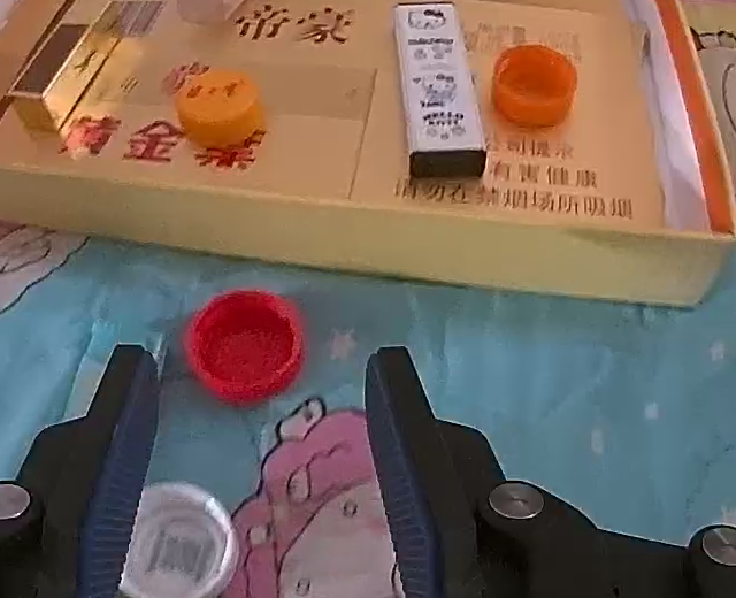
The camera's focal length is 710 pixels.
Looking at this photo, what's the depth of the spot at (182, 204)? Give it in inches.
Somewhere near 7.5 inches.

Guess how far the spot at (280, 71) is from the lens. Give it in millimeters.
That's 254 millimeters.

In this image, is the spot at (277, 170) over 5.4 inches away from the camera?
Yep

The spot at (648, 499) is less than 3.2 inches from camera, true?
Nope

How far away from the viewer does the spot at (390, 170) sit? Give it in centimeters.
Roughly 22.9 centimeters from the viewpoint.

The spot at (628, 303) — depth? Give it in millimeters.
Maybe 199 millimeters.

